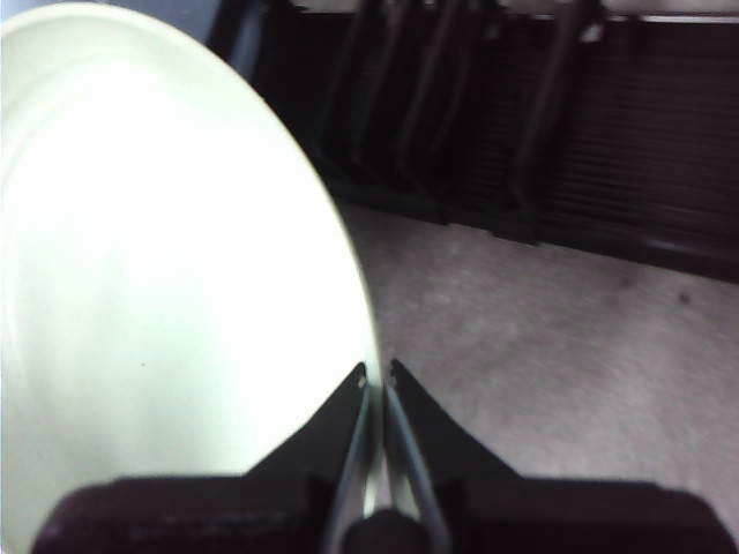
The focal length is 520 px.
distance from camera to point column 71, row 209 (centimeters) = 17.2
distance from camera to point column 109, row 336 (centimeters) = 17.9
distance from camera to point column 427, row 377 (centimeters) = 28.2
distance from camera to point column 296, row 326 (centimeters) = 14.4
